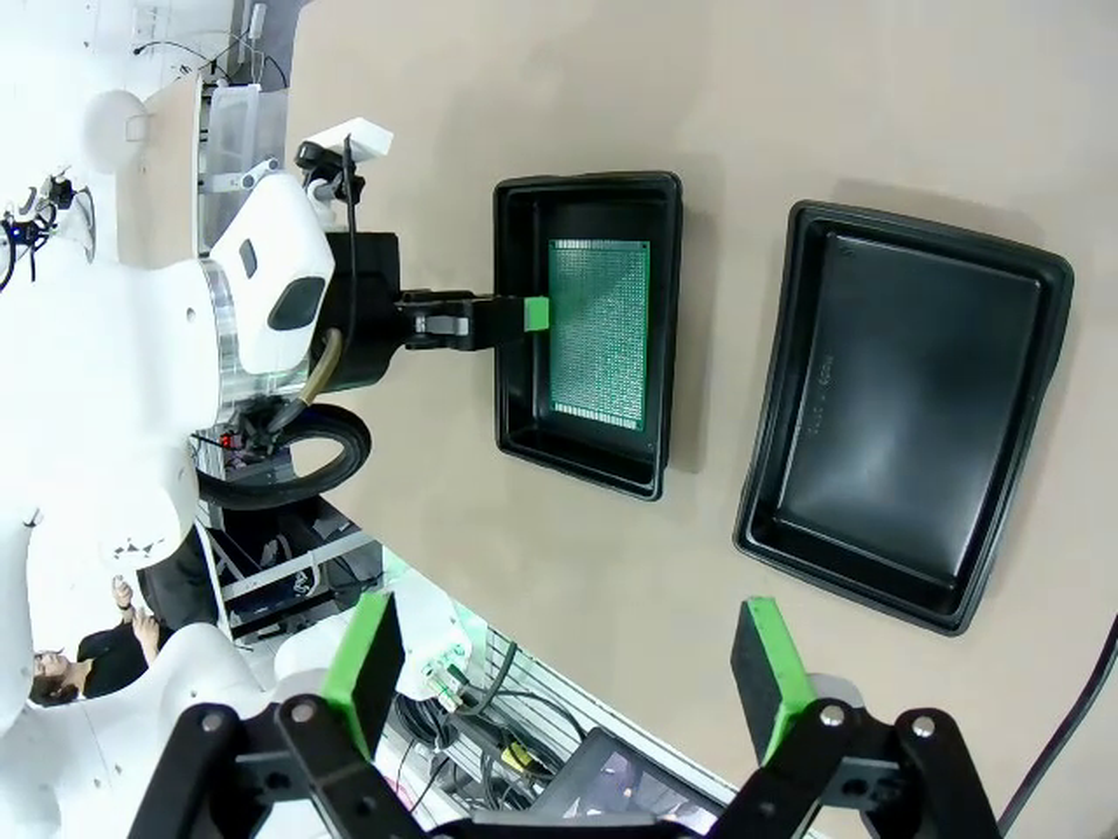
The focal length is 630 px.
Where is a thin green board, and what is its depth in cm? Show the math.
Location: (596, 275)
Edges: (599, 240), (599, 420)
Size in the image = 420 − 240 = 180 px
Physical size ≈ 11.9 cm
Distance from the camera = focal length × physical size ÷ size in the image = 630 × 11.9 ÷ 180 = 41.6 cm
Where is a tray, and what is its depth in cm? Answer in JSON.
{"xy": [917, 341], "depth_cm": 27.3}
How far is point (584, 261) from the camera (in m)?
0.396
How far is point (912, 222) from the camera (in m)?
0.236
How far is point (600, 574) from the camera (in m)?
0.458
